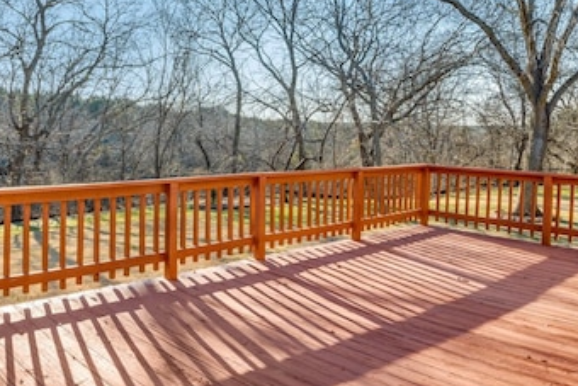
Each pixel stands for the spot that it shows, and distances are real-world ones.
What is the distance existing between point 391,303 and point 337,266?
1.04 m

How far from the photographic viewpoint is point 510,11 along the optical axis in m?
9.05

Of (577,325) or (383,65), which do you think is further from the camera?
(383,65)

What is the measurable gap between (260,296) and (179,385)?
4.90 feet

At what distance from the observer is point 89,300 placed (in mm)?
3742

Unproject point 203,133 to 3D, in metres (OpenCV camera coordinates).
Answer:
(-2.85, -1.98, 15.68)

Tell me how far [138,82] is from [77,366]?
1220 cm

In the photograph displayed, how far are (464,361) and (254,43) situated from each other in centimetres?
1119

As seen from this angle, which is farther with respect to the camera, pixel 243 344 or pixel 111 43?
pixel 111 43

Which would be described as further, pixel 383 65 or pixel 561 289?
pixel 383 65

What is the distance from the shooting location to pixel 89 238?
27.1ft

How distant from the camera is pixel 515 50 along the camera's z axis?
1023 centimetres

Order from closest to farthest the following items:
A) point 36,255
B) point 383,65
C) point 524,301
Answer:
point 524,301, point 36,255, point 383,65

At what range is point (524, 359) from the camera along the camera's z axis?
3.04 metres

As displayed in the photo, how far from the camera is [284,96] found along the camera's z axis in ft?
42.9

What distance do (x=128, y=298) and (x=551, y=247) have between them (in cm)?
487

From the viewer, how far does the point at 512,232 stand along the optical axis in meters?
7.92

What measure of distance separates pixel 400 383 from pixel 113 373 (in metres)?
1.52

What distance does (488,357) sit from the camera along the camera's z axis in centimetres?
305

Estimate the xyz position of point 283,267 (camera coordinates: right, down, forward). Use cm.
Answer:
(-8, 71, 484)

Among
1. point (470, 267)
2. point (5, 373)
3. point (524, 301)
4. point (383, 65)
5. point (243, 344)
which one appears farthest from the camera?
point (383, 65)

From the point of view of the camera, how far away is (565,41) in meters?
8.19

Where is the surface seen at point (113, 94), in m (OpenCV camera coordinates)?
(-4.99, -2.80, 13.22)
